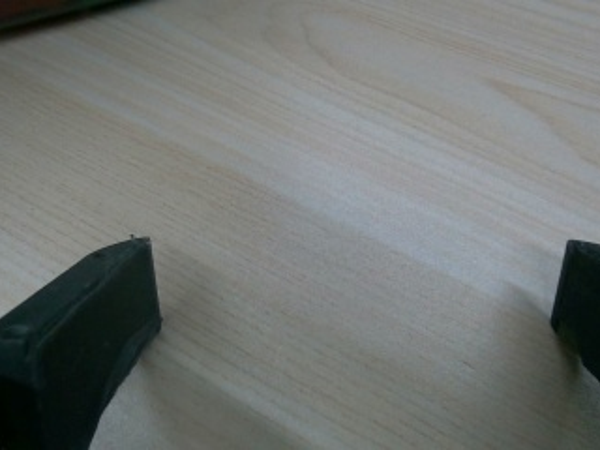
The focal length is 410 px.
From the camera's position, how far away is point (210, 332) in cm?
9.7

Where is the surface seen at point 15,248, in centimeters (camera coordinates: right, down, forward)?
(-7.4, 0.6, 10.9)

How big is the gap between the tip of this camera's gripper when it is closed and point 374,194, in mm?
16

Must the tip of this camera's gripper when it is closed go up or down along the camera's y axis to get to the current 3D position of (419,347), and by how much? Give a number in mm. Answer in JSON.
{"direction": "down", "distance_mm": 22}

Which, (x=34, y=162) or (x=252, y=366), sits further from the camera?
(x=34, y=162)

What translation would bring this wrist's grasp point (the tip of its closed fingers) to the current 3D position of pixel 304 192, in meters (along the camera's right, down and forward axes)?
(-0.012, -0.016, 0.002)

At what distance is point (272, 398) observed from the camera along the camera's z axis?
0.090 metres

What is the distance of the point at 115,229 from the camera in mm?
111

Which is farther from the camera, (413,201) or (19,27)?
(19,27)

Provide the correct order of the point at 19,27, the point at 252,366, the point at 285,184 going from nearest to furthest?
the point at 252,366 < the point at 285,184 < the point at 19,27

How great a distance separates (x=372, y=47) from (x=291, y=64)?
0.094ft

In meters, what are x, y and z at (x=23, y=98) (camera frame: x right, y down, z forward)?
(-0.089, -0.041, 0.134)

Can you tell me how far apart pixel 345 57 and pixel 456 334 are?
96 mm

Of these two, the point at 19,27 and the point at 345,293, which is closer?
the point at 345,293

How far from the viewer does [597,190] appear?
0.361 feet

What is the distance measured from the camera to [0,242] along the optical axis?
0.362 feet

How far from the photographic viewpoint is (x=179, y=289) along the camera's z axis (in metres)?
0.102

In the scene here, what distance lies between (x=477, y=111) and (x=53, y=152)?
12.9cm

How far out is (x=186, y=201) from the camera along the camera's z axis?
114mm

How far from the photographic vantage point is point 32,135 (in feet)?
0.415

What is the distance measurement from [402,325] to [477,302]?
0.020 metres

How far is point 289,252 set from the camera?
105 millimetres

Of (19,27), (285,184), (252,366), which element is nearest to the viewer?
(252,366)

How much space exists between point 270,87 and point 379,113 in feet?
0.118

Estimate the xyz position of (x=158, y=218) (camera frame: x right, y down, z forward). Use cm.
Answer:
(-3.8, -0.2, 11.2)

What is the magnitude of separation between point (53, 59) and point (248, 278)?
107 millimetres

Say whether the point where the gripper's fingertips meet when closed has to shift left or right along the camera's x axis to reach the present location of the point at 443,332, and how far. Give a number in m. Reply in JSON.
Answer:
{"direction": "right", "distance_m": 0.020}
